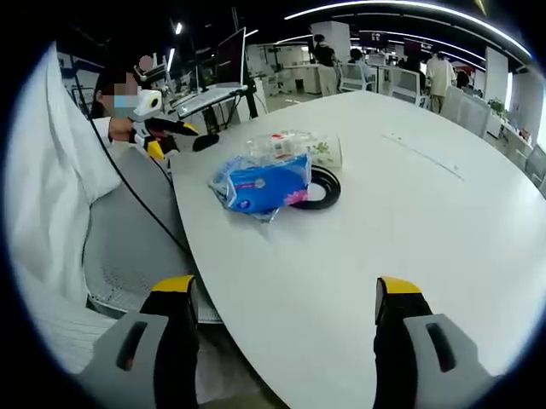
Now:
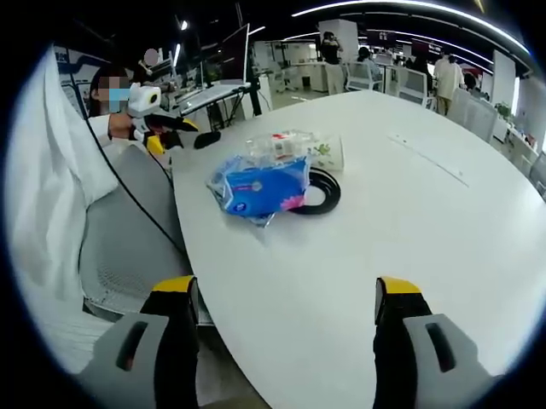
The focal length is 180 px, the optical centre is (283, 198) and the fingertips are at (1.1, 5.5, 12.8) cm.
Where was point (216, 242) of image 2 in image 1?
[220, 239]
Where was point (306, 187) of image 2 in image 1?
[308, 183]
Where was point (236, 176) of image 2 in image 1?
[240, 174]
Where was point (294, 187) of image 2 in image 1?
[297, 183]
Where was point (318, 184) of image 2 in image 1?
[319, 181]
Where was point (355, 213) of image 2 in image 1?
[354, 210]
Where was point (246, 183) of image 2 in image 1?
[249, 181]
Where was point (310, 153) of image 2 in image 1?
[310, 151]
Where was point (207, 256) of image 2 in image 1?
[212, 254]
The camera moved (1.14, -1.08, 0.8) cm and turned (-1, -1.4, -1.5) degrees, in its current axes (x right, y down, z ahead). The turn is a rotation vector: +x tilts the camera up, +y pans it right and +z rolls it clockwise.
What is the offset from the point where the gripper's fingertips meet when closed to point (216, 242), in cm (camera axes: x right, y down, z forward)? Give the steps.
Match in image 1: (220, 239)
Lens distortion: small
Without the rotation = (220, 239) rotated by (1, 1.4, 1.5) degrees = (224, 234)
Shift in x = 224 - 216 = 8 px, too small to triangulate
Depth ~ 27.3 cm
Right of the camera ~ -10.9 cm
Down from the camera ~ 7.2 cm
From the fingertips = (right, down, depth) - fingertips = (-10.9, 7.2, 27.3) - (1.1, 5.5, 12.8) = (-12.0, 1.7, 14.5) cm
Between the fingers? no
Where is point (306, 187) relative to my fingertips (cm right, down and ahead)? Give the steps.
Match in image 1: (308, 183)
Lens distortion: small
Without the rotation = (308, 183) rotated by (1, 1.4, 1.5) degrees = (313, 180)
Shift in x = 313 - 306 = 7 px, too small to triangulate
Depth ~ 24.5 cm
Right of the camera = (x - centre x) * depth / focal length = (306 - 283) * 24.5 / 180 = 3.1 cm
Down from the camera = (y - centre y) * depth / focal length = (187 - 198) * 24.5 / 180 = -1.5 cm
From the fingertips = (right, down, depth) - fingertips = (3.1, -1.5, 24.5) - (1.1, 5.5, 12.8) = (2.0, -7.0, 11.7) cm
Between the fingers? no
